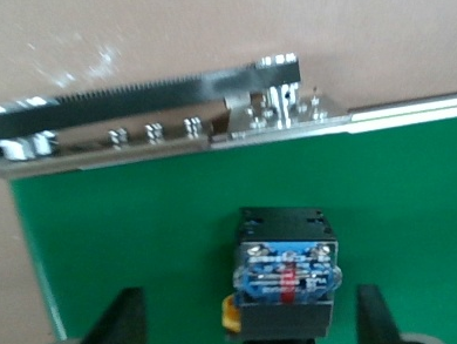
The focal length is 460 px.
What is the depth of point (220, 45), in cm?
22.9
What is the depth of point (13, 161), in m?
0.17
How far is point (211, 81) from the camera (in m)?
0.19
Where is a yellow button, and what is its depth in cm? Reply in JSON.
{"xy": [232, 316], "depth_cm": 16.6}
